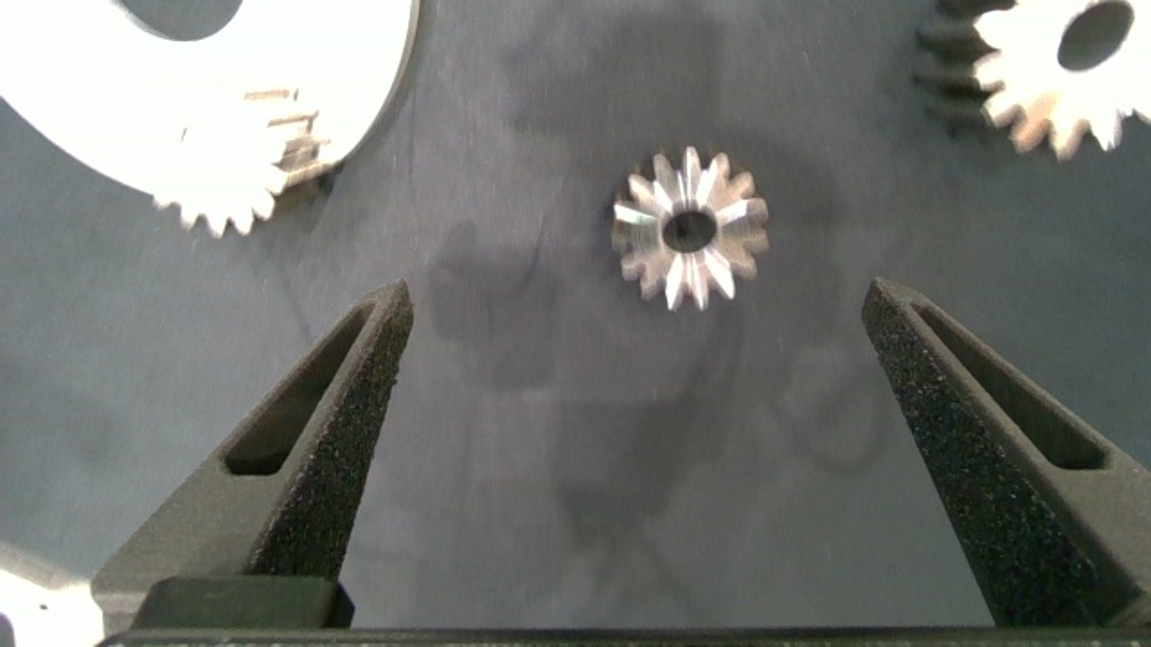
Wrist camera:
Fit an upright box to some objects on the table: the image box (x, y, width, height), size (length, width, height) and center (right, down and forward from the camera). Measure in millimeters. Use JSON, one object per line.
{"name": "silver bevel gear", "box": [155, 90, 176, 147], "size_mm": [41, 29, 35], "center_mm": [-91, -45, 167]}

